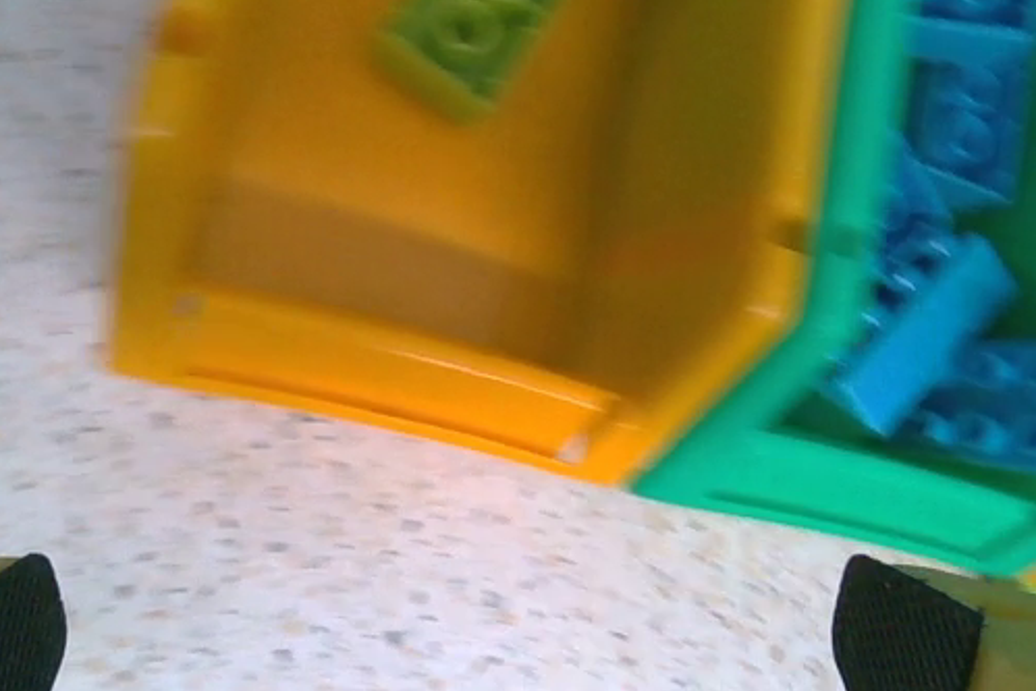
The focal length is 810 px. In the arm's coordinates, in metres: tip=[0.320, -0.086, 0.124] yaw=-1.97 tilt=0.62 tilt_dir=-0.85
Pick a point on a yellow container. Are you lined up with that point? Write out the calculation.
Yellow container: at (376, 360)
Spot straight below the gripper: (314, 478)
Error right in the image: about 0.007 m
Error up in the image: about 0.029 m
Image right, in the arm's axes = (cos(yaw), sin(yaw)) = (cos(-1.97), sin(-1.97)) = (-0.389, -0.921)
Image up, in the arm's axes = (-sin(yaw), cos(yaw)) = (0.921, -0.389)
Move = error right * image right + error up * image up = 0.007 * (-0.389, -0.921) + 0.029 * (0.921, -0.389) = (0.024, -0.018) m
New position = tip + move = (0.320, -0.086) + (0.024, -0.018) = (0.344, -0.104) m
Length of the move = sqrt(0.024^2 + (-0.018)^2) = 0.030 m
Lined up (within 0.02 m)? 0.030 >= 0.02, so no
